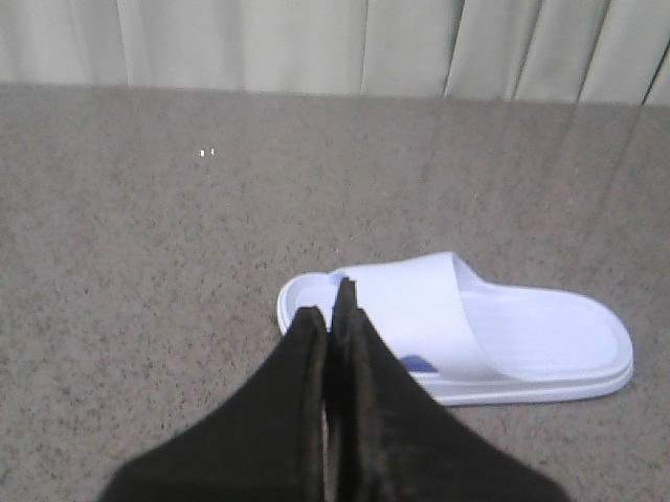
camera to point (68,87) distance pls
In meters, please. roughly 0.695m
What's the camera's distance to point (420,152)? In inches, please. roughly 23.4in
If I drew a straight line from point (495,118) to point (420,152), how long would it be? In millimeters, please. roughly 153mm
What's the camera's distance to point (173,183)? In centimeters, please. roughly 51.7cm
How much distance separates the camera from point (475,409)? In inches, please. roughly 12.8in
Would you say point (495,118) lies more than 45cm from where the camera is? yes
